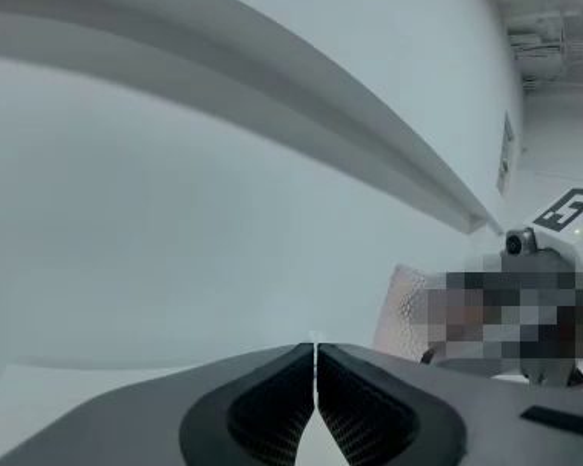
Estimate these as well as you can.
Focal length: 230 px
Could you check if pixel <223, 343> is closer to the camera than 140 centimetres? True or false?
Answer: true
For the log: distance between pixel <342, 365> and pixel <425, 26>? Roughly is fine.
Answer: It's about 93 centimetres.
Q: distance between pixel <223, 343> and pixel <285, 43>? Roughly is fine.
Answer: 71 centimetres or so.
Tell me the distance from the viewpoint to pixel <113, 237>. Roughly is fine.
Answer: The camera is 41 centimetres from pixel <113, 237>.
Estimate the distance from the camera to pixel <271, 259>. Roughly is fine.
Answer: About 61 centimetres from the camera.
distance camera pixel <285, 43>
Roughly is fine.
Answer: It's roughly 38 centimetres from the lens.
